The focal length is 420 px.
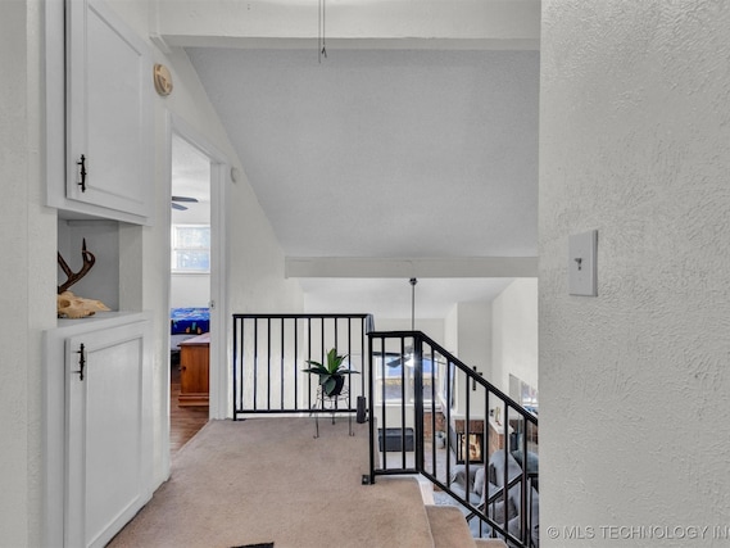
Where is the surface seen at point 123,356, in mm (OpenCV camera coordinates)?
(-1062, 362, 1888)

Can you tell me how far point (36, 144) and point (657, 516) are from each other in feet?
6.39

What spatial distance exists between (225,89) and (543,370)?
301 cm

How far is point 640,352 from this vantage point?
2.14 ft

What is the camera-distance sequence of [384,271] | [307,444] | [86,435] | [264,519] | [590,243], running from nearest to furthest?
[590,243]
[86,435]
[264,519]
[307,444]
[384,271]

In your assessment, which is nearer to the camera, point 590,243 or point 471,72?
point 590,243

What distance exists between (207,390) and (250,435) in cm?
139

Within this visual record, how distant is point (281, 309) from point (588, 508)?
15.2ft

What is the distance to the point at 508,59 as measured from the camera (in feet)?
9.68

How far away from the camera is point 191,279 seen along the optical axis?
7949mm

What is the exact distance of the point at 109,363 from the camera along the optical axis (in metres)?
1.79

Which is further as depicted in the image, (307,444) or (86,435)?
(307,444)

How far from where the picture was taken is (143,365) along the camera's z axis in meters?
2.04

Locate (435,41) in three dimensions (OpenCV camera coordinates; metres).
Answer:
(0.40, -1.33, 2.42)

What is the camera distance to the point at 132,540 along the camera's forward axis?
1.88 meters

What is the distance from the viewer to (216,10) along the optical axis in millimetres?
2393

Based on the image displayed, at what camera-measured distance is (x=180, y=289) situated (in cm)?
790

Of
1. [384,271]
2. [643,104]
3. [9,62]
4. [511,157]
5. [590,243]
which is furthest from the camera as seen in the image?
[384,271]

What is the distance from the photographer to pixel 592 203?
0.81 meters

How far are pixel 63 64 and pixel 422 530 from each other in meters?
2.42

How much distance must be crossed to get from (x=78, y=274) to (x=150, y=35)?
52.3 inches

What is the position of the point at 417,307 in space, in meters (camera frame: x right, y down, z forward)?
(1.04, 0.66, 8.38)

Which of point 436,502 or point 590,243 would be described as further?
point 436,502
